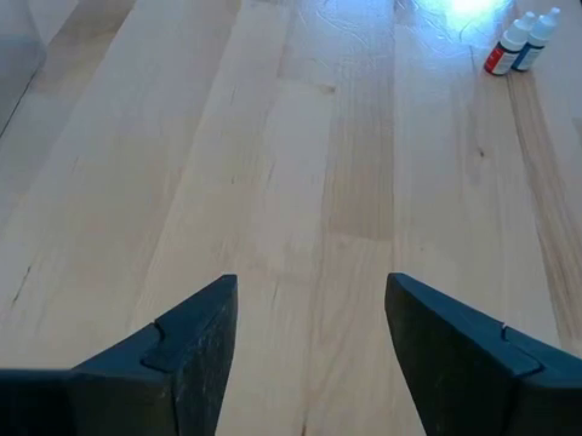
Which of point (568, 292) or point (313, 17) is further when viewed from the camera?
point (313, 17)

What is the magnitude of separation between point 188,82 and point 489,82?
24.3 cm

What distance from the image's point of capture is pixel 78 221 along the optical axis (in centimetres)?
24.4

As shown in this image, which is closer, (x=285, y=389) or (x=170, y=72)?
(x=285, y=389)

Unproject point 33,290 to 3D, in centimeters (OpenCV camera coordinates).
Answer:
(-14.9, 4.2, 21.6)

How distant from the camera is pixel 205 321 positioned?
0.242 feet

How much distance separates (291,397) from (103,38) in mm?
313

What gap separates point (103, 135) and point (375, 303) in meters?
0.22

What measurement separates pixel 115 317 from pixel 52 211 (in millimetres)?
88

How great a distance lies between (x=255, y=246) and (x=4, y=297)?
0.15m

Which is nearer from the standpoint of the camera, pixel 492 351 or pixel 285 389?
pixel 492 351

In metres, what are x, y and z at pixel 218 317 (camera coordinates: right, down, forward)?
(-0.015, 0.021, 0.081)

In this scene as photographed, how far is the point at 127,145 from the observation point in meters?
0.28

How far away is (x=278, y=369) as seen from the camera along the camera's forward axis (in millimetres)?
215

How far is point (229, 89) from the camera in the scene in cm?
30.3

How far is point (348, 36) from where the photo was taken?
0.34 metres

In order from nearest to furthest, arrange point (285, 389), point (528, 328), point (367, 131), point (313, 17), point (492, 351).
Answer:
point (492, 351), point (285, 389), point (528, 328), point (367, 131), point (313, 17)

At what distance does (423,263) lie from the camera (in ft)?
0.84

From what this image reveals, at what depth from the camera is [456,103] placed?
0.32 m

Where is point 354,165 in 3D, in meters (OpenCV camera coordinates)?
(0.045, -0.037, 0.284)

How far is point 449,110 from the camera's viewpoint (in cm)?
31.1

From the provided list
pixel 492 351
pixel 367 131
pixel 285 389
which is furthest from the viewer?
pixel 367 131

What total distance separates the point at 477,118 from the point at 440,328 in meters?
0.28
